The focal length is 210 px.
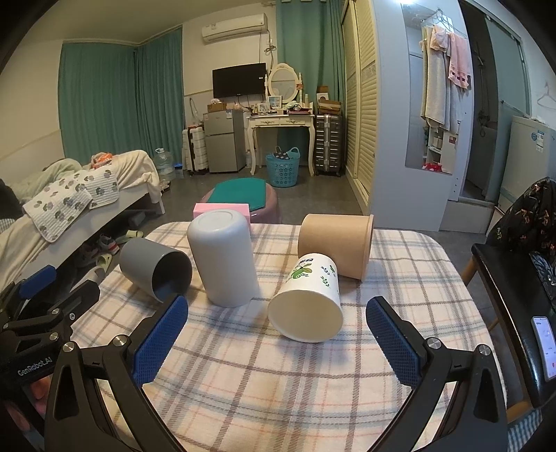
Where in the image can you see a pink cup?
(239, 209)

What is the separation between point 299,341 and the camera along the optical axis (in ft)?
0.660

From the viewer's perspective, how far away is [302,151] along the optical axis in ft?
8.157

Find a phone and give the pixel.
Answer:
(546, 348)

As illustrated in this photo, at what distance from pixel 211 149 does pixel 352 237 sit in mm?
2650

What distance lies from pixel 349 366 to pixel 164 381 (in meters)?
0.184

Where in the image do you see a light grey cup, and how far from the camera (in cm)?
(222, 259), 21.1 cm

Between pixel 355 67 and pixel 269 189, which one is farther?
pixel 355 67

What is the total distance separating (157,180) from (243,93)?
170.4cm

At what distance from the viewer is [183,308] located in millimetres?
99

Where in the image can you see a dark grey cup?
[156,268]

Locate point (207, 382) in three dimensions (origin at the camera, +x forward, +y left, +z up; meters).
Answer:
(0.160, 0.067, -0.142)

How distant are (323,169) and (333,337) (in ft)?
7.658

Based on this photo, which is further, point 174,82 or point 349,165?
point 174,82

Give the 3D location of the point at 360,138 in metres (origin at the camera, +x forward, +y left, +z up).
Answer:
(1.704, -0.744, 0.860)

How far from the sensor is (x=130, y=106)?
7.970ft

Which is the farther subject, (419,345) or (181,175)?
(181,175)

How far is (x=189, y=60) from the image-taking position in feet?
7.098

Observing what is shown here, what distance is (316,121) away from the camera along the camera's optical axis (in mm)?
2070

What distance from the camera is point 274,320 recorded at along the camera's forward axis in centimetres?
19.6

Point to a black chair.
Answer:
(514, 296)

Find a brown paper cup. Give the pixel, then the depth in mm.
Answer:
[335, 245], 243 mm

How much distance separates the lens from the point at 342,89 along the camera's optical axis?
2116mm
